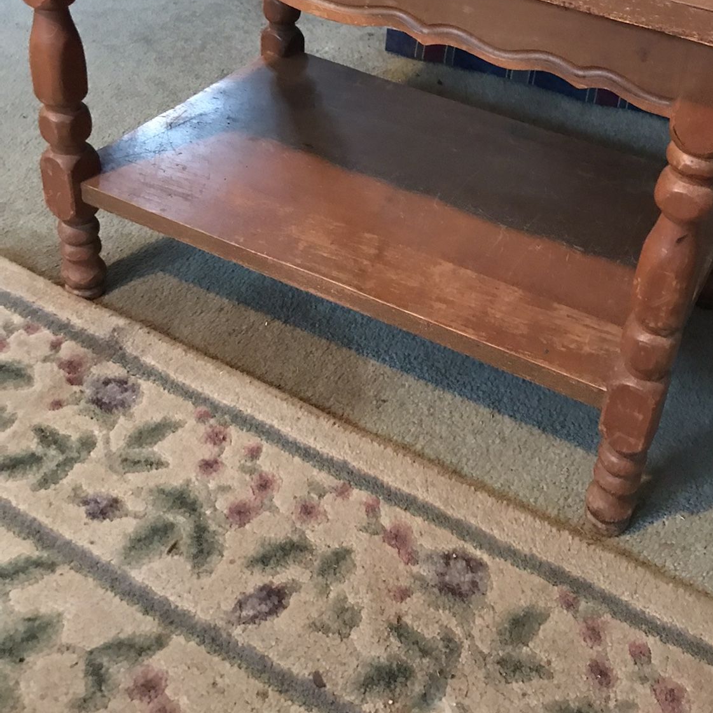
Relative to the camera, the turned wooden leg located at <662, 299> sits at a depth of 120 centimeters.
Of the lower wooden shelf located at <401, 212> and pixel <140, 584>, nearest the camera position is pixel <140, 584>.
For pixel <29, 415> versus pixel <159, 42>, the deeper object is pixel <159, 42>.
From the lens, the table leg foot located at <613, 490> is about 129 centimeters away.
